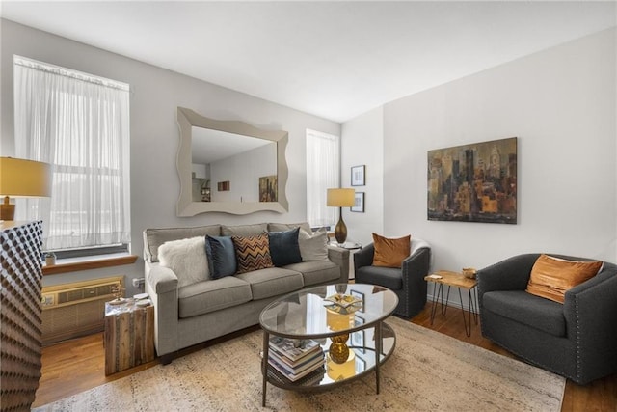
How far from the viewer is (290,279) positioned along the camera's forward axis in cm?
281

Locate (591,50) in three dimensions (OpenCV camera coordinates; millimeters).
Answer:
(2413, -1324, 2393)

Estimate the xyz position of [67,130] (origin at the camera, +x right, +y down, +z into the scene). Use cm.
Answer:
(-216, -67, 252)

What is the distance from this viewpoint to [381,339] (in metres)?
2.06

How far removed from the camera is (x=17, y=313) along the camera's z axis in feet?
4.15

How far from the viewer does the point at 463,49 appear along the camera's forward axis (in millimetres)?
2617

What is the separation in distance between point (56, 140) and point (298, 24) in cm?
231

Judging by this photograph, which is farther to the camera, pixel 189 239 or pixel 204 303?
pixel 189 239

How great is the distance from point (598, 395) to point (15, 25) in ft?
16.3

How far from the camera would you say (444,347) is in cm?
234

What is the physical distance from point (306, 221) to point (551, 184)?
2.95m

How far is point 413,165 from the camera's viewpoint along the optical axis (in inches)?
147

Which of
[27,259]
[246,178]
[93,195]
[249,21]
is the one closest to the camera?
[27,259]

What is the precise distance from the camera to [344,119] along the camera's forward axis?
4.70 metres

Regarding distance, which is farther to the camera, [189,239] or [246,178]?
[246,178]

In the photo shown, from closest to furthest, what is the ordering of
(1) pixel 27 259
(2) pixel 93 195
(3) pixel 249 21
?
(1) pixel 27 259 < (3) pixel 249 21 < (2) pixel 93 195

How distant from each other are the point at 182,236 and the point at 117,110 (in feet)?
4.57

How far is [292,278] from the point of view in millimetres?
2824

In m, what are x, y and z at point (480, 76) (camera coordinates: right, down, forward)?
(1.88, -1.41, 3.07)

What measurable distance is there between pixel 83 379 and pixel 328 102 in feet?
12.5

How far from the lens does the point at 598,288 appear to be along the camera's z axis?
1876 millimetres

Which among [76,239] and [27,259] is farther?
[76,239]

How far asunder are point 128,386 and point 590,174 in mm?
3947
